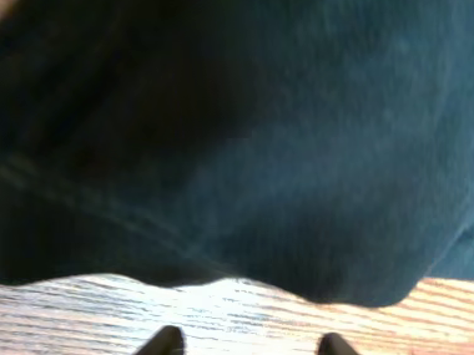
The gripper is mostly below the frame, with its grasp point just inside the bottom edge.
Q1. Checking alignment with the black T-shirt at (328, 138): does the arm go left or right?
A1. Right.

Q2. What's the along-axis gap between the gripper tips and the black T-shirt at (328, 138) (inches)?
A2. Approximately 0.6 inches.

